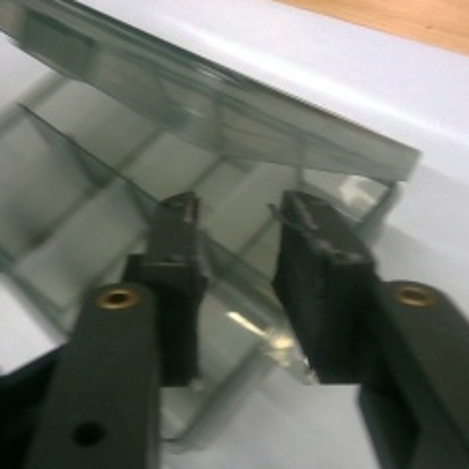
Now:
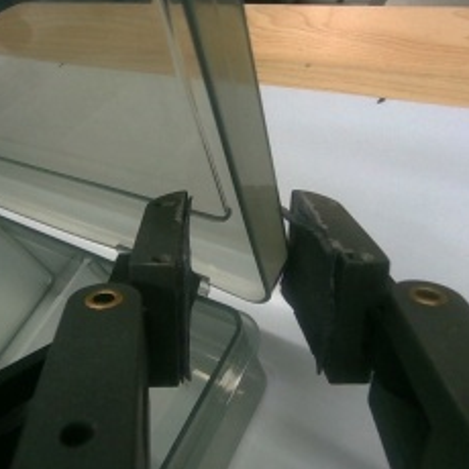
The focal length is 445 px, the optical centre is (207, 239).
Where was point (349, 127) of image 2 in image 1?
[463, 80]
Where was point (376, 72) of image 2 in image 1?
out of view
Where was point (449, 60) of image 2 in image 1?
out of view
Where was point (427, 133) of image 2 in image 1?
out of view
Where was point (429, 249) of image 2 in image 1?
out of view
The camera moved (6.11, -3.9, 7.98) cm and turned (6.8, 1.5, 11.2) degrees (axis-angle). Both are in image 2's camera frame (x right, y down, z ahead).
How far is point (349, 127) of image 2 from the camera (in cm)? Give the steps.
In image 1: (463, 80)
Lens distortion: small
With the camera's turn undone = (463, 80) rotated by (-6.8, -1.5, -11.2) degrees = (409, 96)
Shift in x = 409 - 349 = 60 px
Pixels from centre = 409 - 207 = 202 px
Depth = (focal length * move right - pixels from centre * move ahead) / shift = (445 * 6.11 - 202 * 7.98) / 60 = (2718.95 - 1611.96) / 60 = 1106.99 / 60 = 18.4 cm
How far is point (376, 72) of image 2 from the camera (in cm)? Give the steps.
In image 1: out of view, so can't triangulate
Estimated depth ≈ 22.5 cm
